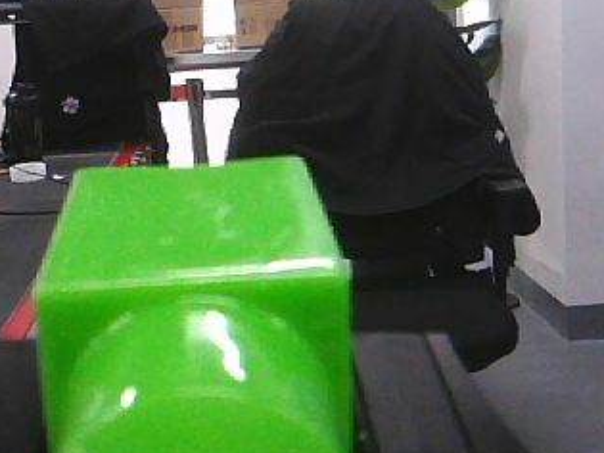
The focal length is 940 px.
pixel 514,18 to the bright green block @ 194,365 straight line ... 3.20 m
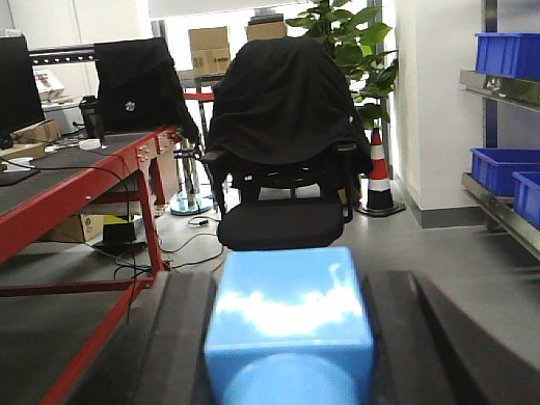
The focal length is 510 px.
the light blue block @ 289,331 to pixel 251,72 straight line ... 2.14 m
